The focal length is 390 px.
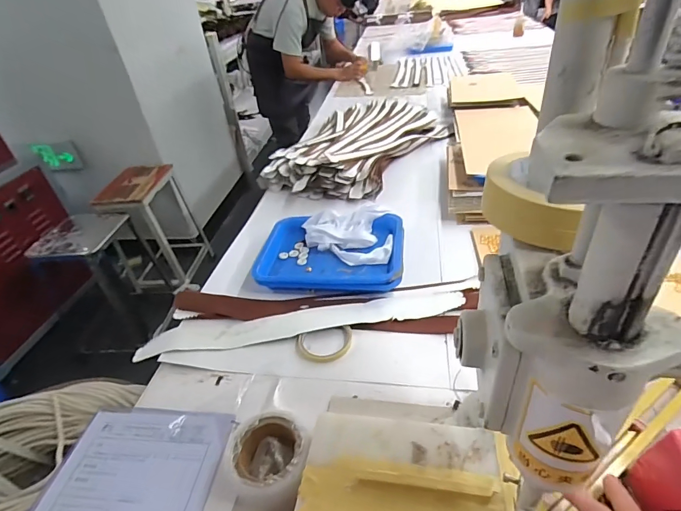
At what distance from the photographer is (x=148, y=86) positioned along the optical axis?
1.56 m

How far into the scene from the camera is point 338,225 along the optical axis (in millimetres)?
822

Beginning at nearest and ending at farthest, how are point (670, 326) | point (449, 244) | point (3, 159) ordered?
1. point (670, 326)
2. point (449, 244)
3. point (3, 159)

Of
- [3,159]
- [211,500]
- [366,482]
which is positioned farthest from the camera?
[3,159]

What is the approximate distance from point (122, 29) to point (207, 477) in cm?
158.6

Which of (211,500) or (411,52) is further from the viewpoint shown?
(411,52)

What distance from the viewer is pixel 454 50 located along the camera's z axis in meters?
2.02

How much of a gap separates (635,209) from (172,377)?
2.038 ft

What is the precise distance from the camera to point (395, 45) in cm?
217.8

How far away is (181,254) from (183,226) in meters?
0.19

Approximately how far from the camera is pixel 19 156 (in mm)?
1517

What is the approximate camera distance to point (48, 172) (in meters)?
1.53

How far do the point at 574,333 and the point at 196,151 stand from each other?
1.96 meters

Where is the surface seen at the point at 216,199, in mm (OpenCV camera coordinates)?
(-662, -295, 2086)

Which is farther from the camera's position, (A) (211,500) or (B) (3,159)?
(B) (3,159)

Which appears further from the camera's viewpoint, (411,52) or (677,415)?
(411,52)

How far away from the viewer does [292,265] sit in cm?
77.5

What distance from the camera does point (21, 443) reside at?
2.539ft

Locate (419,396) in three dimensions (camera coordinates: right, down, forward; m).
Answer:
(0.111, 0.197, 0.549)

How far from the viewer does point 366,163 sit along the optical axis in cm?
100.9

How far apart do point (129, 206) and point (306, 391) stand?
1234mm

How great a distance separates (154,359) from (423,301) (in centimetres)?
45.3

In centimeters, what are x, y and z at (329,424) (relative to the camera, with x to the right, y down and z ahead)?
(-1.4, 20.0, 46.5)
